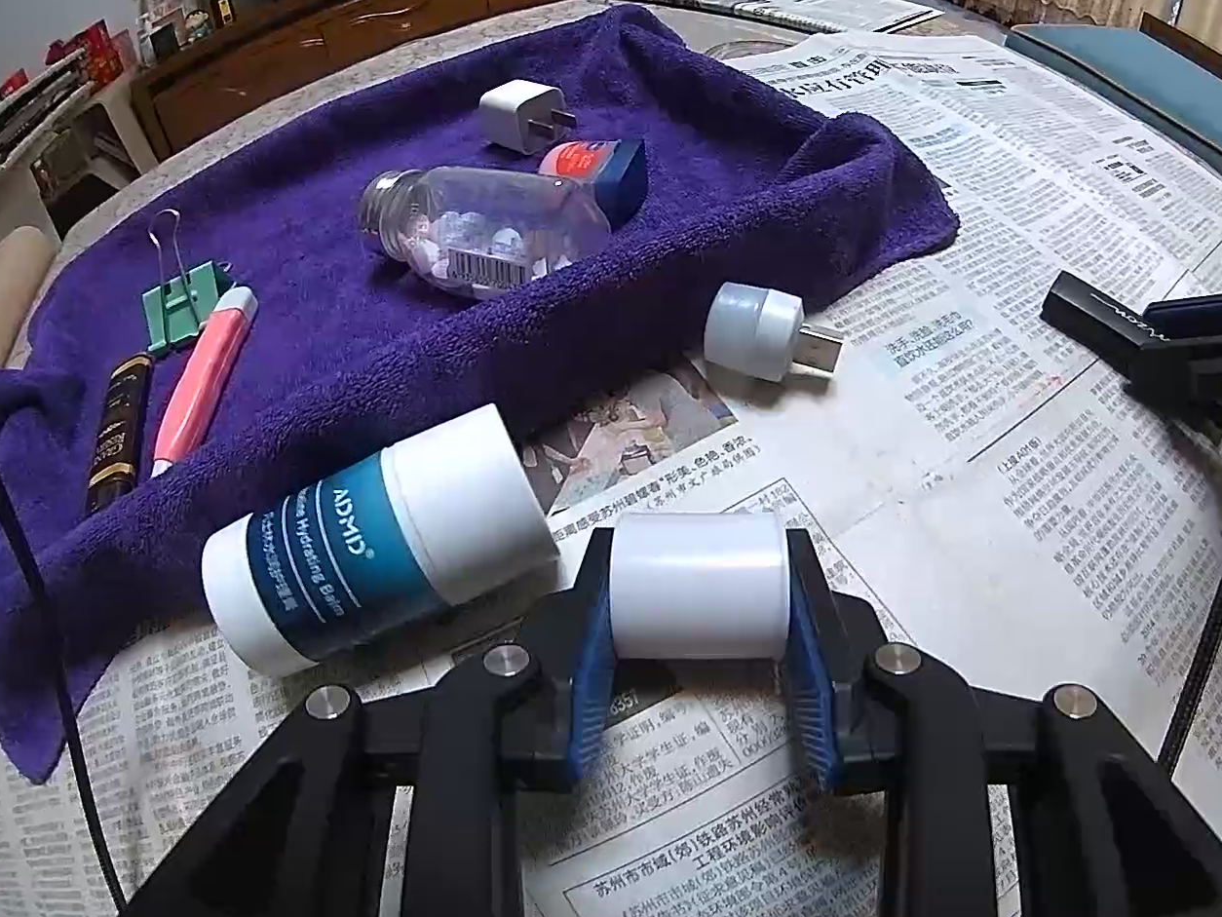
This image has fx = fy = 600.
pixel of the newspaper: (1001, 479)
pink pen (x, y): (203, 381)
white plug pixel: (517, 116)
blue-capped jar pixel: (600, 171)
